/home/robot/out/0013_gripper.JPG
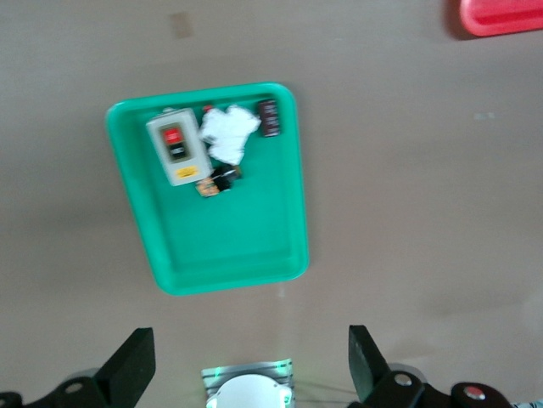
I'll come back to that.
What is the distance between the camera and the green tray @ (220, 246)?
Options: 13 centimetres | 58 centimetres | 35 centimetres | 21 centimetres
58 centimetres

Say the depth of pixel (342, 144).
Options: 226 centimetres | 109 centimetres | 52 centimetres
52 centimetres

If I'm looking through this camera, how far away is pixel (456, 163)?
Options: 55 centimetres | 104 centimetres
55 centimetres

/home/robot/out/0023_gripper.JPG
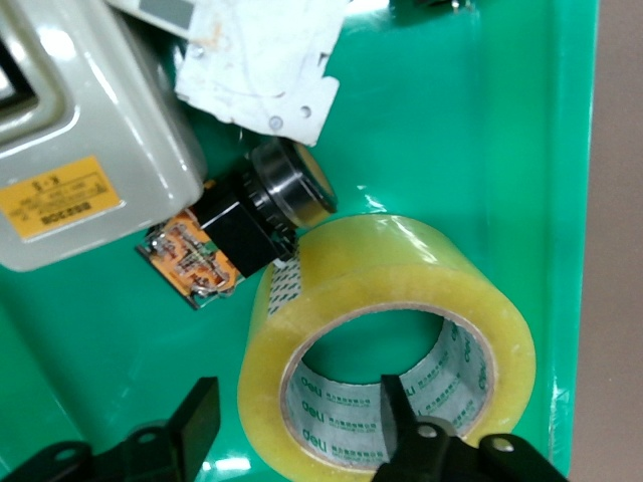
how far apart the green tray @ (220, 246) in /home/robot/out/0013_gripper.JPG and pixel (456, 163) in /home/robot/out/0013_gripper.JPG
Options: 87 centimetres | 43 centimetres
43 centimetres

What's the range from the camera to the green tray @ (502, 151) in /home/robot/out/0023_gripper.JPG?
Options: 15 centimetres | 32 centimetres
15 centimetres

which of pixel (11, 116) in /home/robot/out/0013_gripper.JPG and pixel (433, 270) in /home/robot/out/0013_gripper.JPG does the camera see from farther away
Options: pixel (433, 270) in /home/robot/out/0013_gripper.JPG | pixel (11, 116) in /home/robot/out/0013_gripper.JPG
pixel (433, 270) in /home/robot/out/0013_gripper.JPG

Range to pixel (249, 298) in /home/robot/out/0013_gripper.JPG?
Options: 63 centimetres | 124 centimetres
63 centimetres

